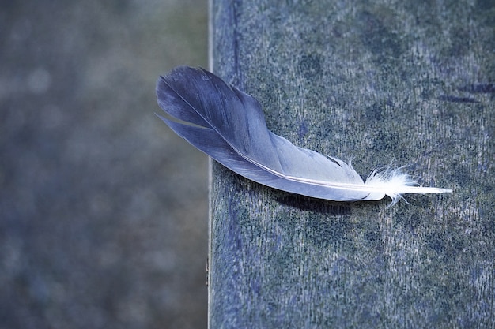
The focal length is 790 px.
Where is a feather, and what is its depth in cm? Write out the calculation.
Pixel: (261, 147)
Endpoints: (156, 92), (448, 192)
Size in the image = sqrt((448 - 156)^2 + (192 - 92)^2) = 309 px
Physical size ≈ 12.5 cm
Distance from the camera = focal length * physical size / size in the image = 790 * 12.5 / 309 = 32.0 cm
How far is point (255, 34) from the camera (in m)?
0.367
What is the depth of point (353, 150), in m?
0.327
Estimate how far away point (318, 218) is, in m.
0.308
